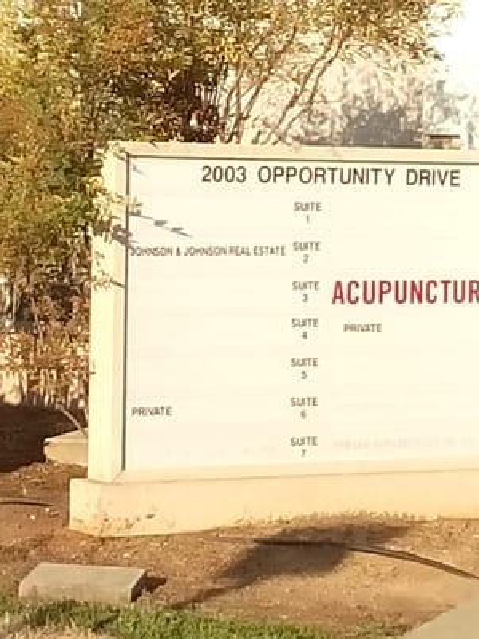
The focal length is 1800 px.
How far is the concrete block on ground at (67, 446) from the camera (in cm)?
1021.1
